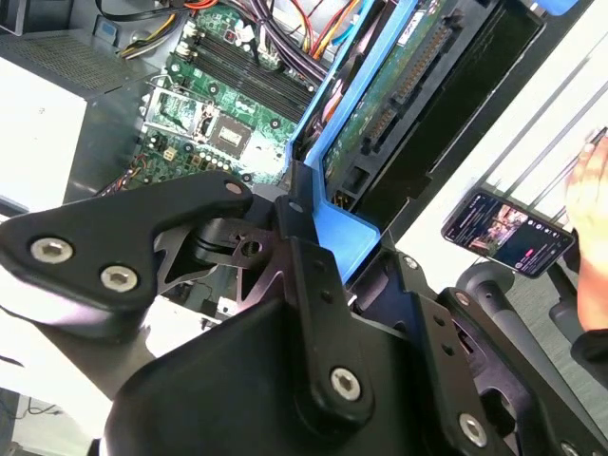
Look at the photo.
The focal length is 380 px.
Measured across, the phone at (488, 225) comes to 8.0 cm.
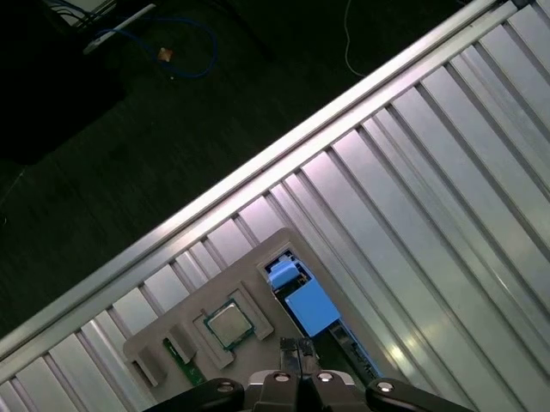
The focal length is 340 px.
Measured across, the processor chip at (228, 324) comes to 3.3 cm.
